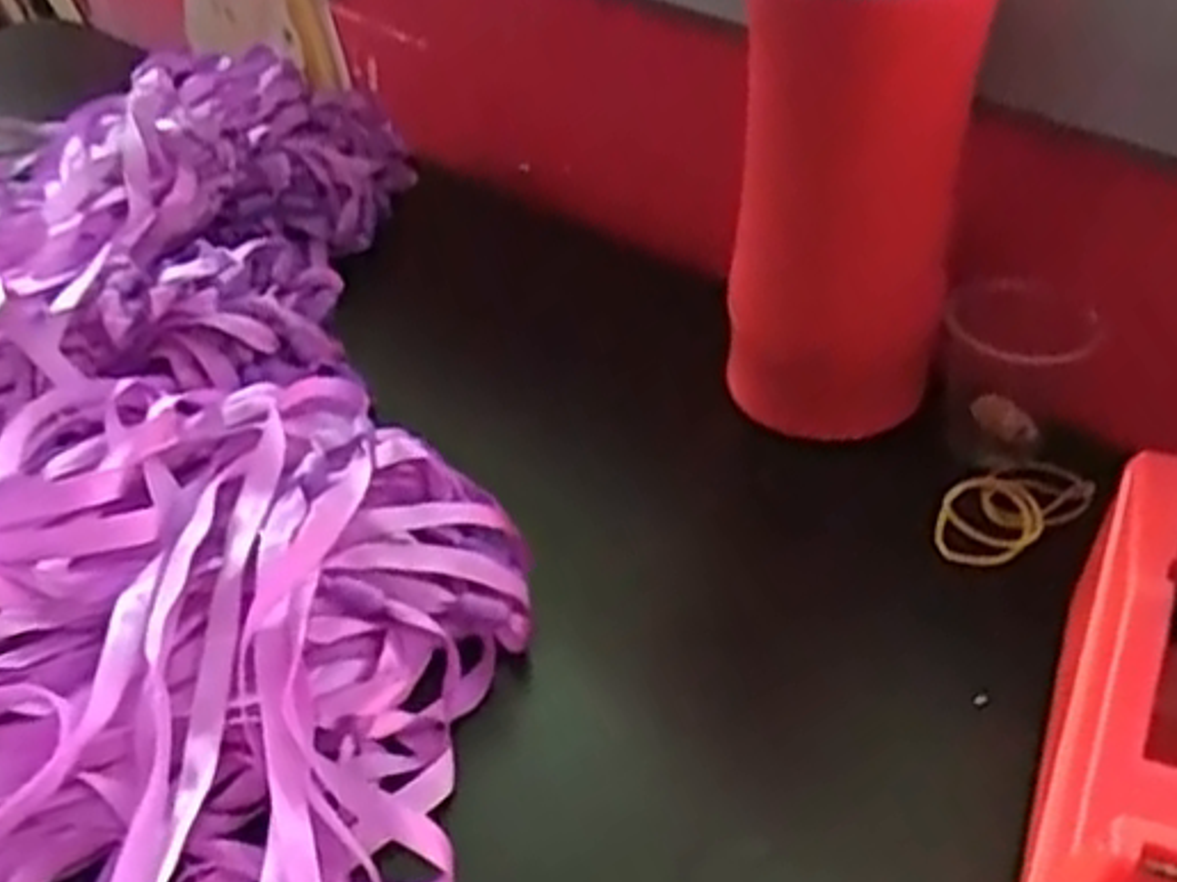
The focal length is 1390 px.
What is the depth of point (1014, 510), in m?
0.47
